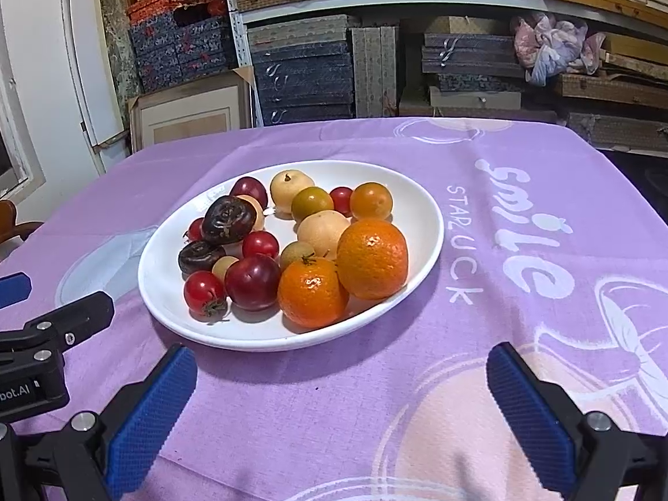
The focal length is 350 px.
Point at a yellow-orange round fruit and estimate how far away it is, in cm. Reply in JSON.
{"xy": [373, 247], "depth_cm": 19.8}
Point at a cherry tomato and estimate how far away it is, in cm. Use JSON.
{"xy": [203, 291], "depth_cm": 23.5}
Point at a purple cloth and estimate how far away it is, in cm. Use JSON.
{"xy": [353, 475], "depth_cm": 15.5}
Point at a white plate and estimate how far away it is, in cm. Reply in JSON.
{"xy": [168, 296], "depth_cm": 25.7}
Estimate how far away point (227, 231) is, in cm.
27.4
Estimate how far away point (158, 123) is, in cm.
135.4
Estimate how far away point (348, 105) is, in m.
1.319
